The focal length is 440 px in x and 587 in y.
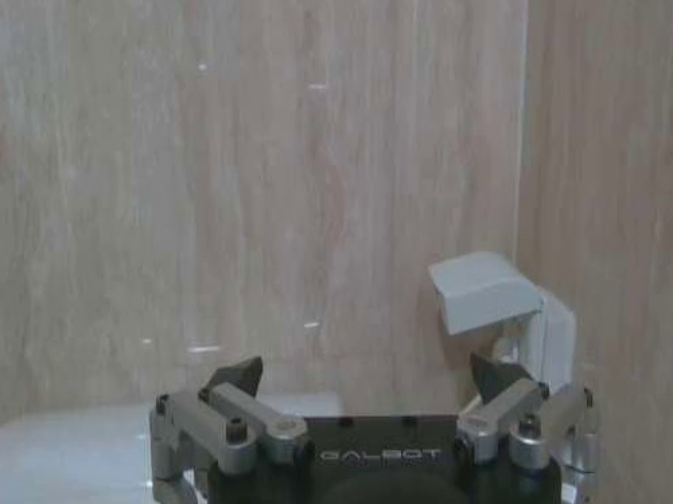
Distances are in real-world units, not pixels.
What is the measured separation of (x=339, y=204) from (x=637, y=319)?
355mm

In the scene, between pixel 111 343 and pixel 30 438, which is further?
pixel 111 343

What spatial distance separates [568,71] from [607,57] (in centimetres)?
6.3

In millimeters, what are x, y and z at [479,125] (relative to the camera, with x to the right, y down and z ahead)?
(197, -131, 594)

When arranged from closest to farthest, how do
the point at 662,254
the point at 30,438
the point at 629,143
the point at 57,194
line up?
the point at 662,254, the point at 629,143, the point at 30,438, the point at 57,194

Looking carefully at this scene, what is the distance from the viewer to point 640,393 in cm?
39.5

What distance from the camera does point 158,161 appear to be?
576 millimetres

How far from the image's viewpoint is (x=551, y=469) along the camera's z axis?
134mm

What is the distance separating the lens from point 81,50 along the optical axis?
54.8cm

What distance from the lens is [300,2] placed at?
55.5 centimetres

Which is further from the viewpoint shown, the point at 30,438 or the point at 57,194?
the point at 57,194

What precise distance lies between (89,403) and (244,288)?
247 millimetres

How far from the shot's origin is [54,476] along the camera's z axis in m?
0.454

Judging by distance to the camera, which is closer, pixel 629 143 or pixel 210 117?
pixel 629 143

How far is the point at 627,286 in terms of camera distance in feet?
1.333

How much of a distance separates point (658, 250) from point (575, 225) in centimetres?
11.7

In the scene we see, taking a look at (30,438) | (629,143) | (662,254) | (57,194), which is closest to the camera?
(662,254)

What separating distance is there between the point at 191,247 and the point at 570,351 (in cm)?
47.8

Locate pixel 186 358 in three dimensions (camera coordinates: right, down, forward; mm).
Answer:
(-209, 110, 620)

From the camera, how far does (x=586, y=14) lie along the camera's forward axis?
1.498ft

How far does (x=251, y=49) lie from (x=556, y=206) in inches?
16.04

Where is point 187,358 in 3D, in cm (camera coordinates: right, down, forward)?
(-20.7, 11.0, 62.0)

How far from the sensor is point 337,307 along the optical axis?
0.622m
